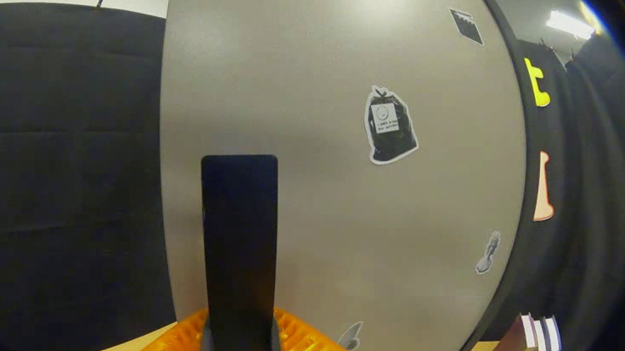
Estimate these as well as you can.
- Quick one: depth of the tall black handle at pixel (239, 257)?
A. 184 mm B. 111 mm
- B
- What is the depth separation between point (212, 202) and the pale cabinet door at pixel (340, 155), the farther of the two?
A. 98 mm B. 194 mm C. 50 mm D. 385 mm
- C
- Determine the distance from the tall black handle at pixel (239, 257) to the pale cabinet door at pixel (340, 155).
A. 83 mm B. 153 mm
- A
- Measure point (136, 231) to point (25, 279), straight line.
A. 200 mm B. 558 mm C. 932 mm D. 334 mm
- B
- If you stretched a string from point (146, 282) straight to point (115, 295), how long would it be?
A. 75 mm B. 165 mm
- B
